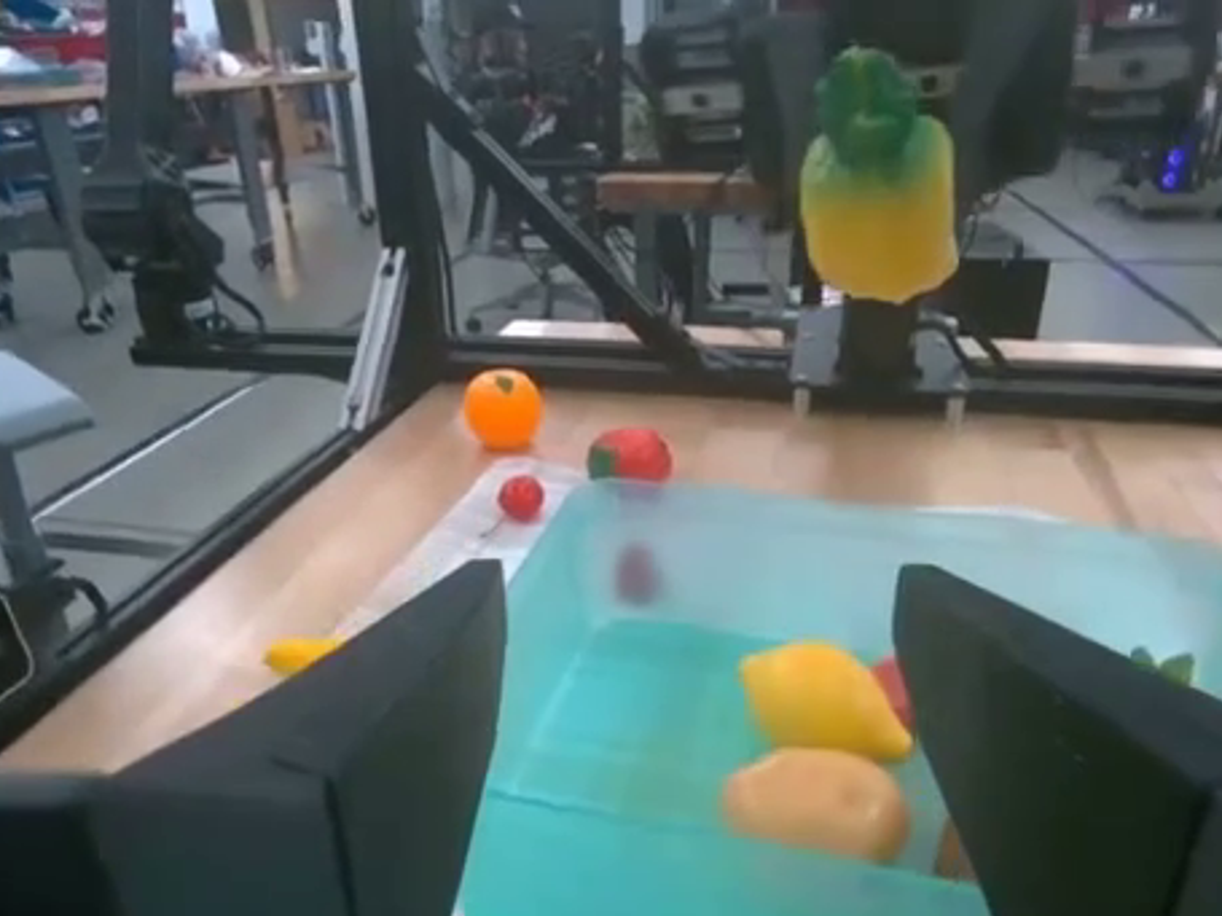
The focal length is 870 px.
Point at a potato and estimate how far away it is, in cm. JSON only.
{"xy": [815, 801], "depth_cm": 25.4}
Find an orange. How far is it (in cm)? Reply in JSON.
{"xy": [503, 401], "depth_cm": 56.7}
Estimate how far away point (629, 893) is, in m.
0.220
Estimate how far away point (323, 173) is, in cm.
503.7
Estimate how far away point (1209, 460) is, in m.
0.548
